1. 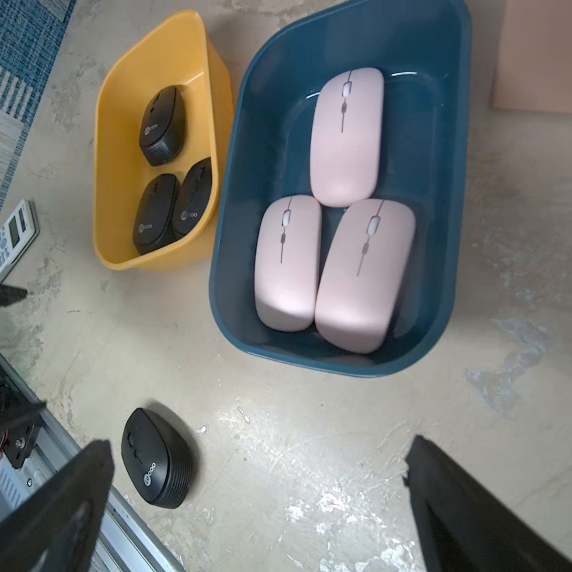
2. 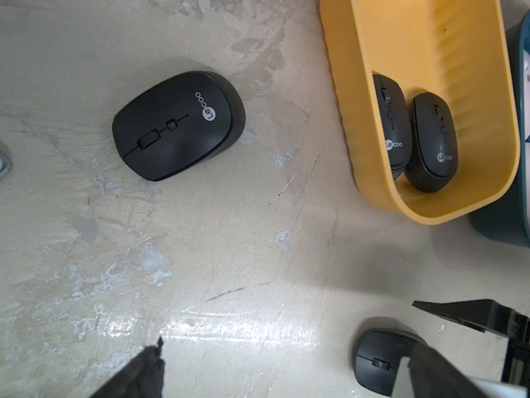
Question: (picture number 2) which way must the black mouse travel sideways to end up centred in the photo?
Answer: left

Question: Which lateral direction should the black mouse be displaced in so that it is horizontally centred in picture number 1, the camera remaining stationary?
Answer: right

